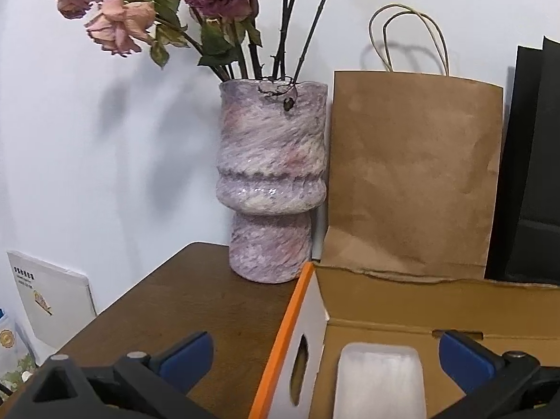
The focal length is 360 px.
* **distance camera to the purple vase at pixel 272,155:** 35.3 cm
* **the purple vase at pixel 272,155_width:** 12.4 cm
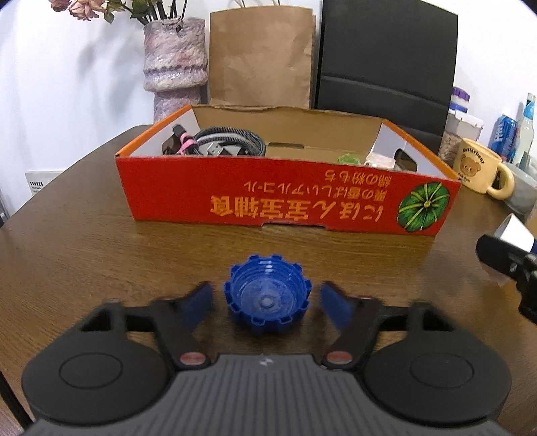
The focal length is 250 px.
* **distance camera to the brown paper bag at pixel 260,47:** 37.9 cm
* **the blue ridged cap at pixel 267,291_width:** 4.9 cm
